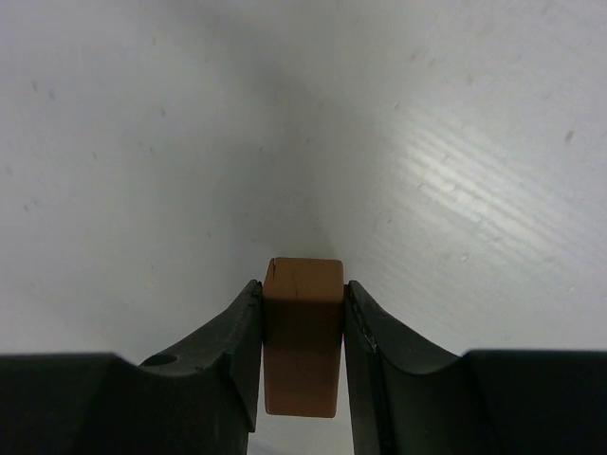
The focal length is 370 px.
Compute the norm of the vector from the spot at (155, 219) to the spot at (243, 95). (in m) About 0.071 m
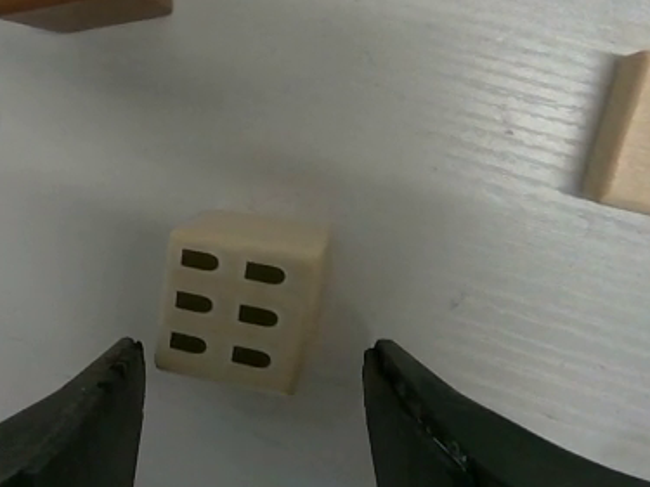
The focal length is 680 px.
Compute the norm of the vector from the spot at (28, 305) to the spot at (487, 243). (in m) About 0.112 m
